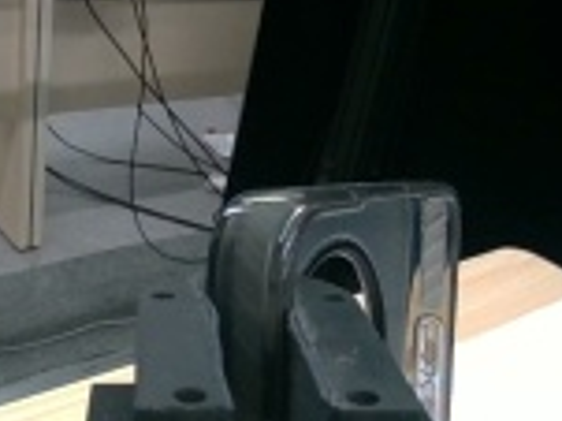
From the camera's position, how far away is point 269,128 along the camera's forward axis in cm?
162.6

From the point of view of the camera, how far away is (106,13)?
5.357 feet

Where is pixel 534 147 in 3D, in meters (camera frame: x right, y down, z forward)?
(0.396, -0.097, 1.365)

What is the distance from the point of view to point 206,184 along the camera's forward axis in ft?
7.478

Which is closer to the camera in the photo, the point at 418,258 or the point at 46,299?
the point at 418,258

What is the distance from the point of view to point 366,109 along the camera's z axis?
1538 mm

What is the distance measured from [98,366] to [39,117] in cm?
54.0

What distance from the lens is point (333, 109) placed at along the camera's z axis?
1613mm

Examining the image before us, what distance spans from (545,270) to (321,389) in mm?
695

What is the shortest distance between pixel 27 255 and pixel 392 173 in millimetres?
839

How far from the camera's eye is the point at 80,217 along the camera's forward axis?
199.6 centimetres

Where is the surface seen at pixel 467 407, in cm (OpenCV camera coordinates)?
(11.3, 12.2, 50.7)

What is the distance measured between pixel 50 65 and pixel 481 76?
0.833 meters

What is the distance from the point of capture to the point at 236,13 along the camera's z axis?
1835 mm

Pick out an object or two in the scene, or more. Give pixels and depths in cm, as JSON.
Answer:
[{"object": "case", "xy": [414, 273], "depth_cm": 13.9}]

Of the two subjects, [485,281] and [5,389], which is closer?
[485,281]

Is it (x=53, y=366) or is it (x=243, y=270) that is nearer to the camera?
(x=243, y=270)

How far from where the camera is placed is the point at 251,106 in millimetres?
1599
